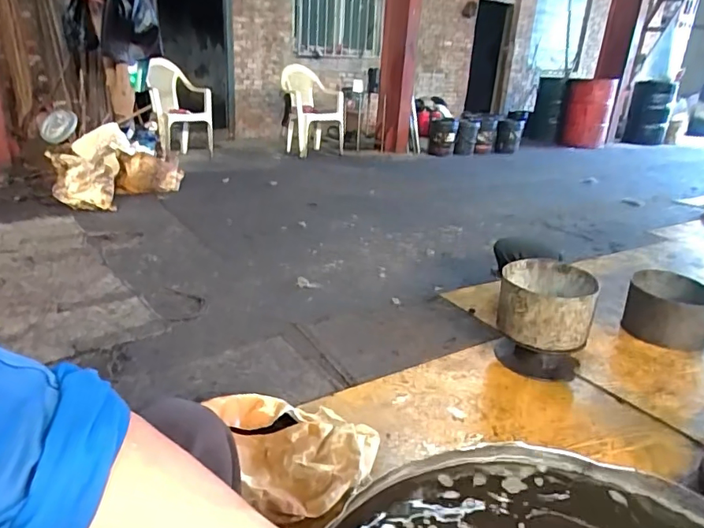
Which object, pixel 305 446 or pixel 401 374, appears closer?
pixel 305 446

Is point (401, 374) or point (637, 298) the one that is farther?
point (637, 298)

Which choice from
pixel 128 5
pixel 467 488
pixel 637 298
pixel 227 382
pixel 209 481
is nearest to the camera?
pixel 209 481

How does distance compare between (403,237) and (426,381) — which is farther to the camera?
(403,237)

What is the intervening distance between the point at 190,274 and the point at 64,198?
917 millimetres

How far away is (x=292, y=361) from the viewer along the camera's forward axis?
1558mm

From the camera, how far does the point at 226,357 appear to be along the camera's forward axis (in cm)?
153.7

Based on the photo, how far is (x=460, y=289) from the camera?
6.752 ft

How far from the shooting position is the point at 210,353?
1574mm

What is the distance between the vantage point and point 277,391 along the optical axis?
142.1 centimetres

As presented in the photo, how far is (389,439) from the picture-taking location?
126.1 cm

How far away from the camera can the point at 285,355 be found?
5.190 feet

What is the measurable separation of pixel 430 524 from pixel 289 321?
127.7cm

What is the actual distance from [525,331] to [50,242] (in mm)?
1906

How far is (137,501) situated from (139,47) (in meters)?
2.654

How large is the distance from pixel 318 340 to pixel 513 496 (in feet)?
3.619

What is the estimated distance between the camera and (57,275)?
1909 mm

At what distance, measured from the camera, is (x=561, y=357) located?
1.542m

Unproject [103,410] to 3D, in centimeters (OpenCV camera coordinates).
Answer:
(-15.7, 9.3, 31.0)

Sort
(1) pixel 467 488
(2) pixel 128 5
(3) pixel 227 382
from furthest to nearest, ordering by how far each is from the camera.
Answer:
(2) pixel 128 5
(3) pixel 227 382
(1) pixel 467 488

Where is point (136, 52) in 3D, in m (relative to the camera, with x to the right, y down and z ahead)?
(-1.088, -1.067, 2.488)

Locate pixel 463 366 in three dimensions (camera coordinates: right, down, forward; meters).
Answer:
(0.354, 0.327, 1.594)

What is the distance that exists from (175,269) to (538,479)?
1760mm
